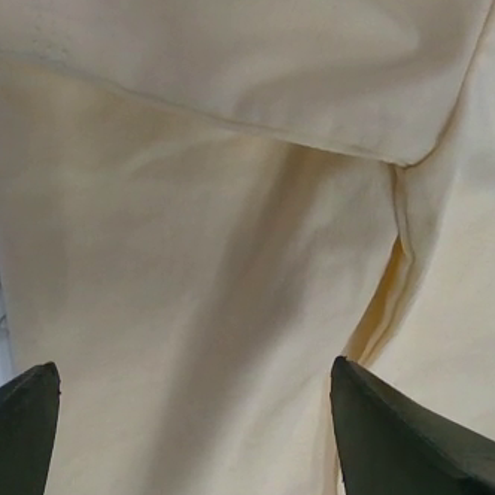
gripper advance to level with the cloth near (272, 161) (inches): 1.9
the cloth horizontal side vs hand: right
